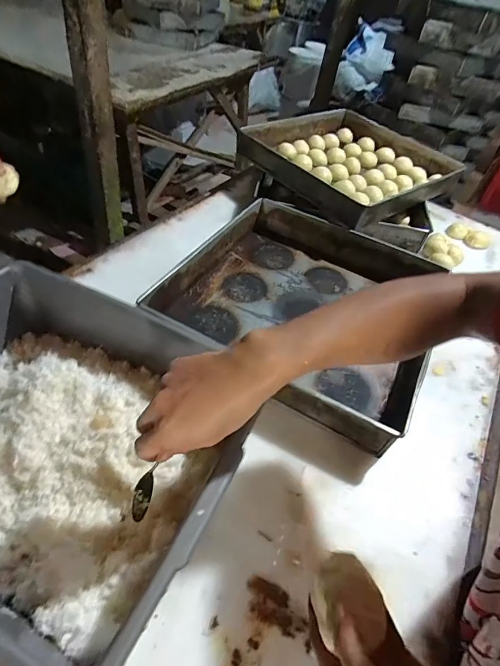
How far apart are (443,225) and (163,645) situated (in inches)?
38.82

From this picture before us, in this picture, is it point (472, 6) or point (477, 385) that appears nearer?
point (477, 385)

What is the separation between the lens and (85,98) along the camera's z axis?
127.2 cm

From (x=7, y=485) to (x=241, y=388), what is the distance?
0.292m

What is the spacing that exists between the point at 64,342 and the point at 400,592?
20.38 inches

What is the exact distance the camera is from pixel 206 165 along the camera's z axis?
6.580 ft

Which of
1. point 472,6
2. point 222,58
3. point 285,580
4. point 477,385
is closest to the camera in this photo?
point 285,580

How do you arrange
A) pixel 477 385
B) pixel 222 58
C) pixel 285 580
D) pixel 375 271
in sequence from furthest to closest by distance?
pixel 222 58 → pixel 375 271 → pixel 477 385 → pixel 285 580

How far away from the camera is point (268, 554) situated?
1.354 feet

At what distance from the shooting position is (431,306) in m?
0.331

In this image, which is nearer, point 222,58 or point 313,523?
point 313,523

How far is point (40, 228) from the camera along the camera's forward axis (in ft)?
6.871

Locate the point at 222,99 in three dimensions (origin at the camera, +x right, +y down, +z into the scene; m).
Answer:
(-0.149, -1.244, 2.020)

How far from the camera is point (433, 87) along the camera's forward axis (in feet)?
5.175

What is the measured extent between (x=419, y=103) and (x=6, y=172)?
168.6cm

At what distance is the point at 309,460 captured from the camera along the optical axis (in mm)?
501

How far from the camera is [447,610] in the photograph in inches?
15.66

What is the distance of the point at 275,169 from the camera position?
0.858 m

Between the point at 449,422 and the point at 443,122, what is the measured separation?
1.582 m

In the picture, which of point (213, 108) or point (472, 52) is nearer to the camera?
point (472, 52)

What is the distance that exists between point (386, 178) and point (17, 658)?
3.263 ft

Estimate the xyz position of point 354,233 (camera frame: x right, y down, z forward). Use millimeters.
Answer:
(205, -195, 744)

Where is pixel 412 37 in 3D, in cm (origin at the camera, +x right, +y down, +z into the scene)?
(63.4, -115.4, 147.7)
